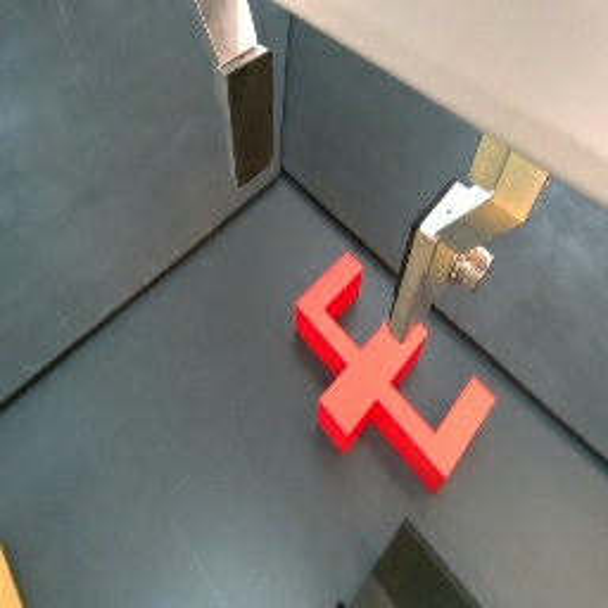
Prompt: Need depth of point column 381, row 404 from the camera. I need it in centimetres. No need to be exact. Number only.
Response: 28

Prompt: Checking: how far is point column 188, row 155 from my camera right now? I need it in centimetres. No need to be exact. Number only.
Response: 38

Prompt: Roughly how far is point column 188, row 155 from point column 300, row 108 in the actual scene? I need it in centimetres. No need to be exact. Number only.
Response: 14

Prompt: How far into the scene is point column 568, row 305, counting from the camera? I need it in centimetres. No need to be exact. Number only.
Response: 30

